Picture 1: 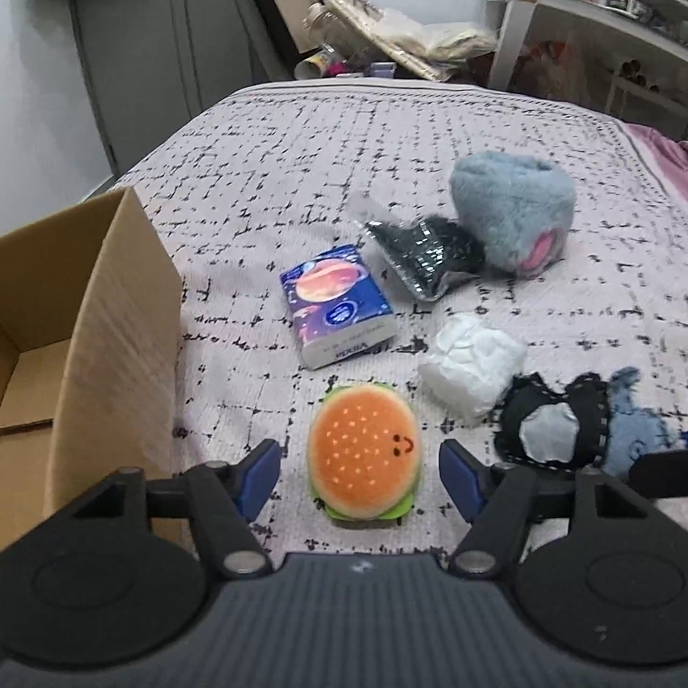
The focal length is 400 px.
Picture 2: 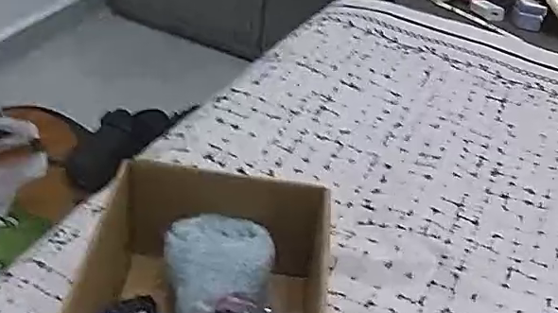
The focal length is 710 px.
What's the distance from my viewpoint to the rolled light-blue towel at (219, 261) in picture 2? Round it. It's about 47 cm away.
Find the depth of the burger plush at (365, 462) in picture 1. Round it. Roughly 16 cm.
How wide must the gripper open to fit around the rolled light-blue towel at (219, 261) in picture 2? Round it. Around 7 cm across.
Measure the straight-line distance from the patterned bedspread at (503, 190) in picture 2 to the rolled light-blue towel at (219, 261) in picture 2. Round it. Around 34 cm.
